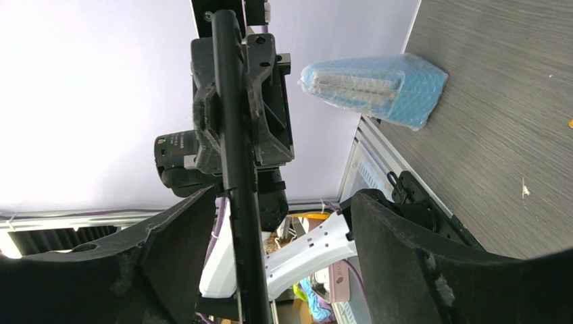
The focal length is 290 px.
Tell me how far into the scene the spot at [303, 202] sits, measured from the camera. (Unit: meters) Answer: About 0.856 meters.
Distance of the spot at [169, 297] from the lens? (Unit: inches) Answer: About 3.7 inches.
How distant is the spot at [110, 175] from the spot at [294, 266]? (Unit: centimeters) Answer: About 50.0 centimeters.
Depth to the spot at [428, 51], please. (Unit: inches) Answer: About 19.2 inches.
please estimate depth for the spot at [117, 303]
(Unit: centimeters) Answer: About 6.6 centimeters.
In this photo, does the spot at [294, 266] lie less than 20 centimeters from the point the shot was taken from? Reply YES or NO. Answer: NO.
